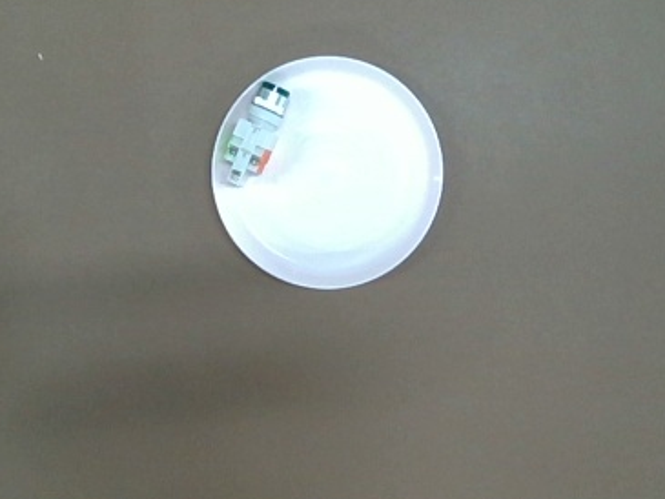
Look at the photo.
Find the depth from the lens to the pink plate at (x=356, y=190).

It's roughly 22.9 inches from the lens.

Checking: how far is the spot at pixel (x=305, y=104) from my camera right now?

Approximately 22.6 inches.

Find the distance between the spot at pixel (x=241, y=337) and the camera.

The spot at pixel (x=241, y=337) sits about 23.5 inches away.

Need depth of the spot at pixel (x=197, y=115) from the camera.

Roughly 22.7 inches from the viewpoint.

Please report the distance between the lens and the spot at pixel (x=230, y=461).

23.9 inches from the camera.

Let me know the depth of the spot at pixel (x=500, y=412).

Maybe 23.6 inches.

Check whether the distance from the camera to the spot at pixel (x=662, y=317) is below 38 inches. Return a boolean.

True

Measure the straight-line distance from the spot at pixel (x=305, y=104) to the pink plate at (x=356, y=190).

Approximately 3.2 inches.

